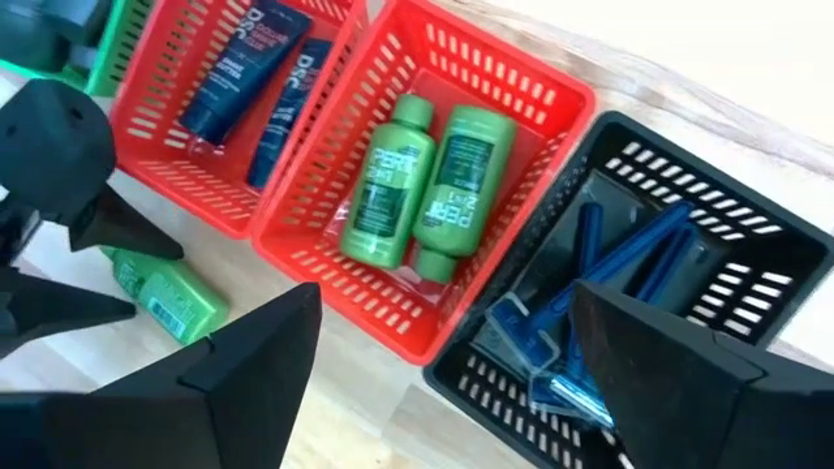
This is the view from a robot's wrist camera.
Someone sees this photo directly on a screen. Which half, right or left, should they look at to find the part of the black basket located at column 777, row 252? right
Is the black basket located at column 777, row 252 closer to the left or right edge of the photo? right
